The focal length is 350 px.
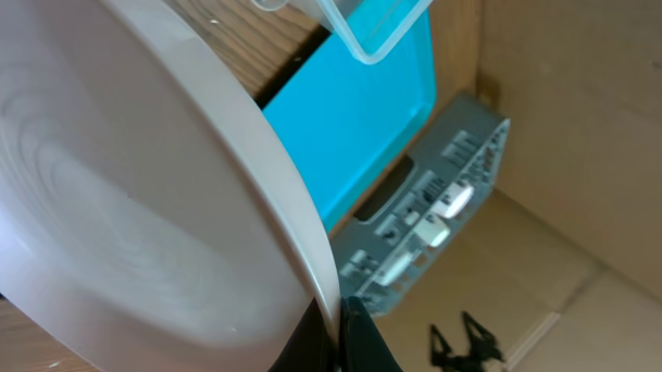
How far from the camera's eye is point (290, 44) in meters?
0.30

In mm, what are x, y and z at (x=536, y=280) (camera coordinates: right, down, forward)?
(633, 290, 1066)

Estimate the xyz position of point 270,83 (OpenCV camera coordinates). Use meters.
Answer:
(-0.053, -0.089, 0.309)

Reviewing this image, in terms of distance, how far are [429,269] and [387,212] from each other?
61.6 centimetres

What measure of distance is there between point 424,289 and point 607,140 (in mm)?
747

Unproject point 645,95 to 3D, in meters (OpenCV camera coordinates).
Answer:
(0.407, -0.118, 0.444)

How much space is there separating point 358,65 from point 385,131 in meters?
0.16

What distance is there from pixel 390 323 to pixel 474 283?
0.30 m

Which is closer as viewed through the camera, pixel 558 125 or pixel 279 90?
pixel 279 90

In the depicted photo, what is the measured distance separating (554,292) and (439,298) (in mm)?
340

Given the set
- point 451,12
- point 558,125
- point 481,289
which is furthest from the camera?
point 481,289

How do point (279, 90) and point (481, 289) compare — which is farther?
point (481, 289)

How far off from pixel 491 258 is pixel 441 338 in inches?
16.60

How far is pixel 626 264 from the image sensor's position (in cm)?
88.9

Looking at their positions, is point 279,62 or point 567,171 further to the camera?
point 567,171

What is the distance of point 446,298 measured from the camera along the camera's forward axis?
3.733ft

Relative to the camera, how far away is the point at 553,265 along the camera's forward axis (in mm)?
1060

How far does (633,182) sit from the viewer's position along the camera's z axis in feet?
1.97

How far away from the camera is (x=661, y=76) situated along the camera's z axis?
408 millimetres

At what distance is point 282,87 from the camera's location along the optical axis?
321 millimetres

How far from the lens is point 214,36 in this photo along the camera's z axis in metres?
0.25

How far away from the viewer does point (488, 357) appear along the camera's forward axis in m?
0.70

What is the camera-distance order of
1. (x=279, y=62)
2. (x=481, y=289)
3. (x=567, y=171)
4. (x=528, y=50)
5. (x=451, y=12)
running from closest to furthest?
(x=279, y=62) → (x=451, y=12) → (x=528, y=50) → (x=567, y=171) → (x=481, y=289)
